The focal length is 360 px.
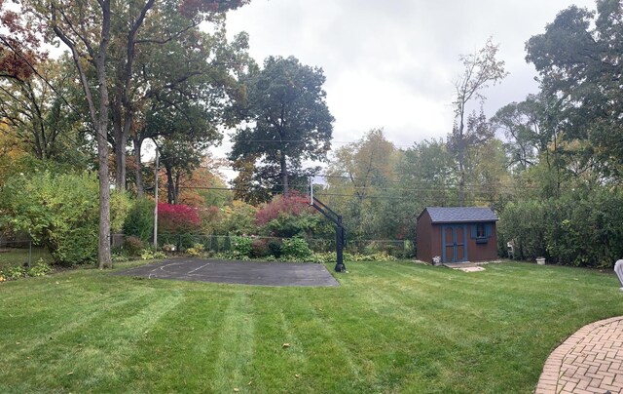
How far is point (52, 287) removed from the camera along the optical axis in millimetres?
8727

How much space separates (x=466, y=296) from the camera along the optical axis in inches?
313

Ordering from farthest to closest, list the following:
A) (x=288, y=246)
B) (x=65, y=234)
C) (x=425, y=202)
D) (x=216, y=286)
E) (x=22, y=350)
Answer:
(x=425, y=202) → (x=288, y=246) → (x=65, y=234) → (x=216, y=286) → (x=22, y=350)

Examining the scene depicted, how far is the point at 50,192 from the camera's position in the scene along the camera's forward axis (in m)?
11.7

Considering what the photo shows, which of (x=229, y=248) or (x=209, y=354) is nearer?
(x=209, y=354)

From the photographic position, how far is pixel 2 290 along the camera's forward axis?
27.8ft

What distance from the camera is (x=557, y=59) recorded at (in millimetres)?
15617

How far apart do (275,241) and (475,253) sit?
363 inches

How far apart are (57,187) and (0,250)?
7102 mm

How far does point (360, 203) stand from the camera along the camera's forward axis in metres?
21.9

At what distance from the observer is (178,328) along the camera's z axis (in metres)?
5.75

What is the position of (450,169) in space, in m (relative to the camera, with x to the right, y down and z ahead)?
(11.31, -2.26, 29.61)

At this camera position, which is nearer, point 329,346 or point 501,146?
point 329,346

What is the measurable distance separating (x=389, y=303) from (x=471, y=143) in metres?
22.5

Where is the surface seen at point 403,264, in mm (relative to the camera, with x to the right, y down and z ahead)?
(3948, 2903, 15586)

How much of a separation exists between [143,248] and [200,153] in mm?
13523

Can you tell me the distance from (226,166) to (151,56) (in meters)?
15.1

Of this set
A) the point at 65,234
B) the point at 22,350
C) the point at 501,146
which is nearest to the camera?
the point at 22,350

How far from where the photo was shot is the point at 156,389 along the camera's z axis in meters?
3.86

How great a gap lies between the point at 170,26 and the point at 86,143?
13.9 m

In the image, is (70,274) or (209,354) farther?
(70,274)

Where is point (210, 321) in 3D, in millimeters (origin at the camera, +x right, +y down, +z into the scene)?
(-1709, 2105, 6160)

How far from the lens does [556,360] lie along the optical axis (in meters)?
4.31
